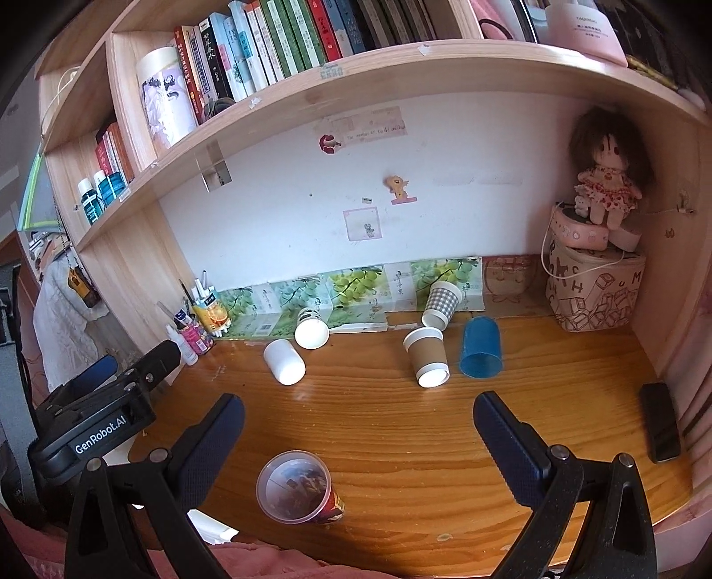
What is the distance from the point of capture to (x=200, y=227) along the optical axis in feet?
2.05

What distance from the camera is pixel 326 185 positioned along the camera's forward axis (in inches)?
20.03

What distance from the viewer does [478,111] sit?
352 millimetres

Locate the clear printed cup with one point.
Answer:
(296, 487)

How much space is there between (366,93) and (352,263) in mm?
388

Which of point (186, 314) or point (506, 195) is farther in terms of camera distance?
point (186, 314)

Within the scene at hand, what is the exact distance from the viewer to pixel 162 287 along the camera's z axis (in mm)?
615

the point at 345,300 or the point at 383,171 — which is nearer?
the point at 383,171

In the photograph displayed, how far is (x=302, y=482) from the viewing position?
0.31 m

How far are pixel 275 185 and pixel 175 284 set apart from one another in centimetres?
42.2

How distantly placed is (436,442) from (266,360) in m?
0.37

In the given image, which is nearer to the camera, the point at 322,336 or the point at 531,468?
the point at 531,468

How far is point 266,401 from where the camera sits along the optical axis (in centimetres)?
50.5

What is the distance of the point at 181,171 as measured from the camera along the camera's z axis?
335 millimetres

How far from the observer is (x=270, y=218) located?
0.58m

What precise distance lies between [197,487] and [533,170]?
0.60 meters

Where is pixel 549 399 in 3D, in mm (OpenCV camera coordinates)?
(301, 135, 349)

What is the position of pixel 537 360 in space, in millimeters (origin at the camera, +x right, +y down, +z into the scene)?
(317, 82, 414)
